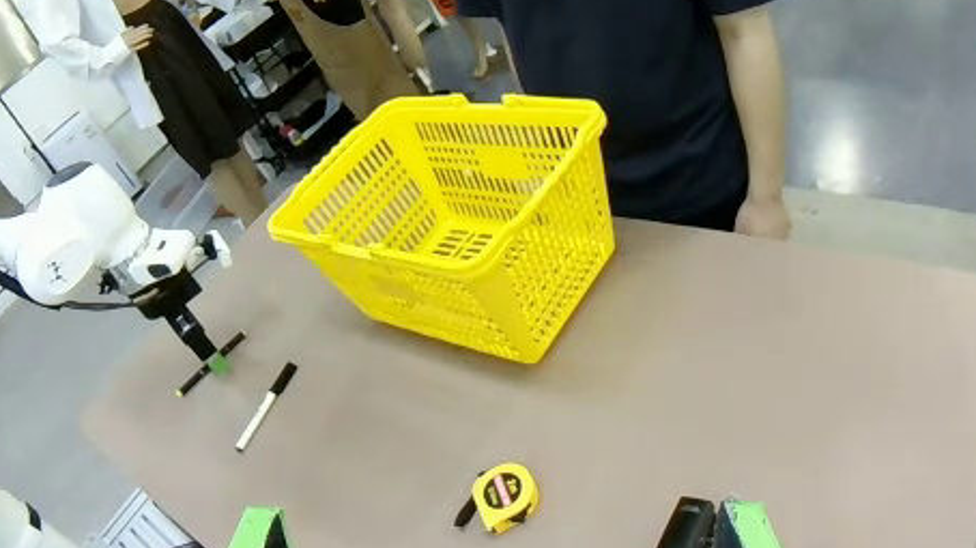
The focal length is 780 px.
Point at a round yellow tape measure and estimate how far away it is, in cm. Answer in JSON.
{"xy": [504, 497], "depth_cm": 70.5}
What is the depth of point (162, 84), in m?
2.274
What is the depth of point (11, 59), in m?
3.499
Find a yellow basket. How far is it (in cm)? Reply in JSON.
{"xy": [456, 218], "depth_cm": 106.0}
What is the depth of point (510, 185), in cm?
95.4
